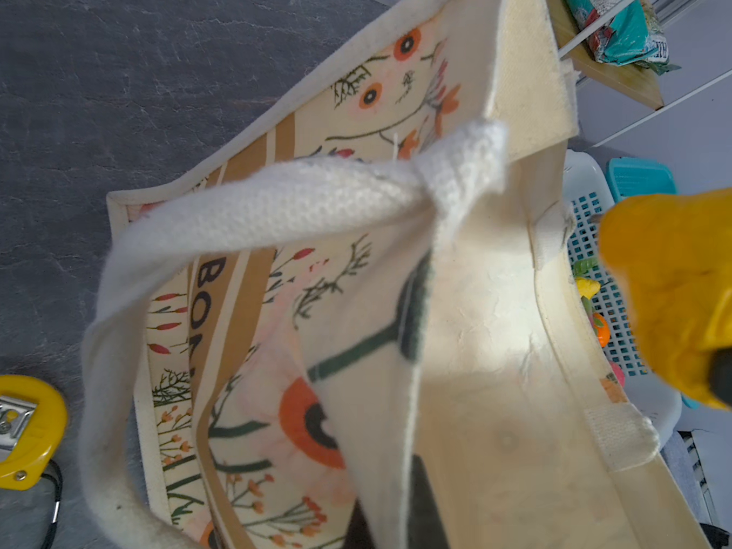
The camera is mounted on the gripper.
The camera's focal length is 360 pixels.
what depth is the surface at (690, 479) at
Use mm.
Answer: 624 millimetres
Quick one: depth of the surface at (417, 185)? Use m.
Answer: 0.063 metres
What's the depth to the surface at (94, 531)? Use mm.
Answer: 246 millimetres
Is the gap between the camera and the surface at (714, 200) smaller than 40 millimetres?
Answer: no
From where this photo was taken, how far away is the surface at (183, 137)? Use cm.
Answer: 33.4 centimetres
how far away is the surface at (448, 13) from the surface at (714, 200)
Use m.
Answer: 0.102 metres
